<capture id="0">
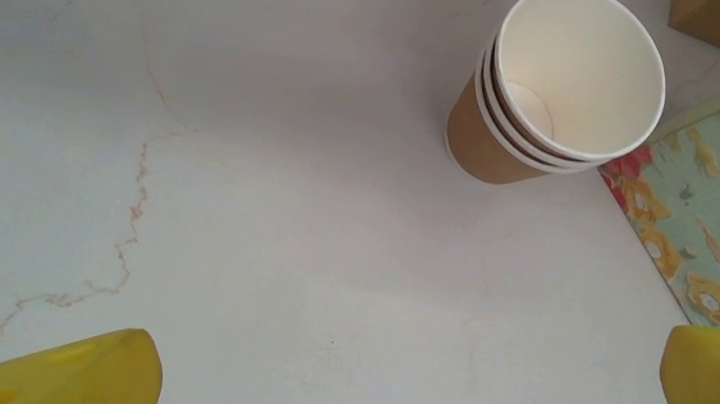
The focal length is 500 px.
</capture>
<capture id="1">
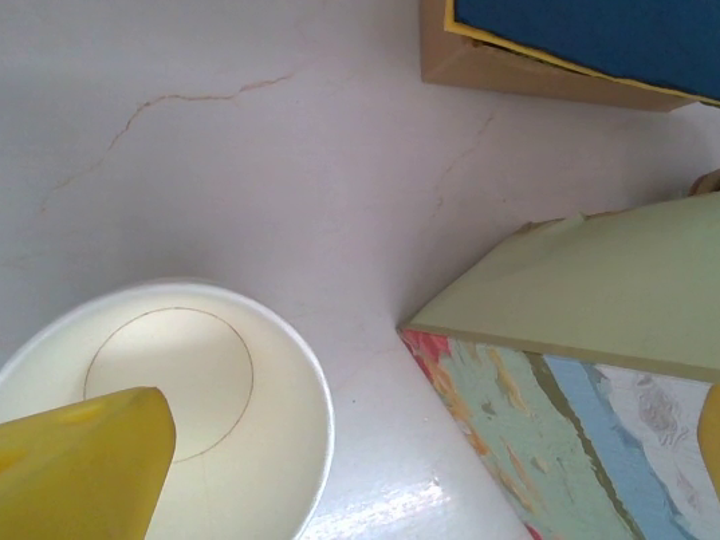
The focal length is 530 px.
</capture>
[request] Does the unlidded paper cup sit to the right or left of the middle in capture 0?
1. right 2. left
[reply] 1
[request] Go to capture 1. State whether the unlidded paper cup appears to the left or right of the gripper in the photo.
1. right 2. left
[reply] 2
